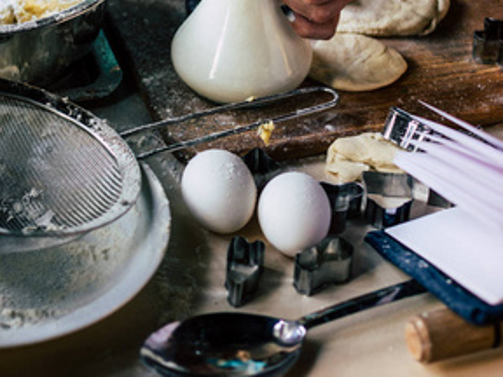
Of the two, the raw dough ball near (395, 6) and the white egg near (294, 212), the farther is the raw dough ball.
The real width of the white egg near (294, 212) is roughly 4.8 cm.
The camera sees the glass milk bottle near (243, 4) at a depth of 87.5 cm.
